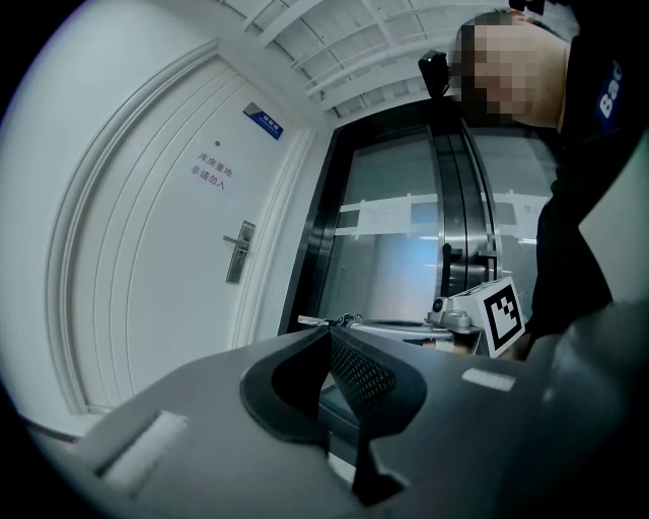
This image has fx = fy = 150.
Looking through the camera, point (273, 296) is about 84 centimetres away.
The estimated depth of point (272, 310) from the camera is 83 centimetres.
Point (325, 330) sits 10 centimetres from the camera.
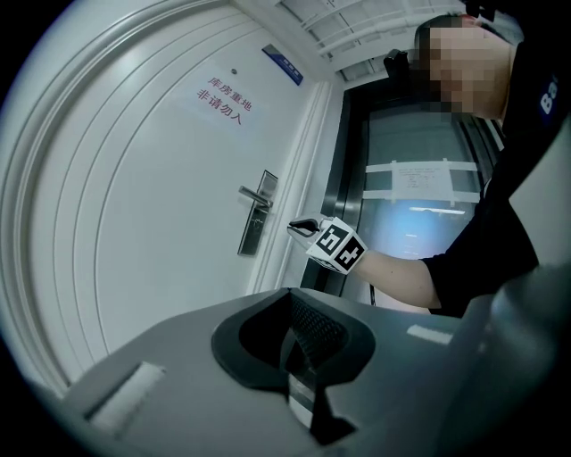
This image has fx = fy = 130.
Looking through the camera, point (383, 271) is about 23 centimetres away.
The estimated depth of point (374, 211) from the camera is 64 centimetres.
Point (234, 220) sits 43 centimetres from the camera.
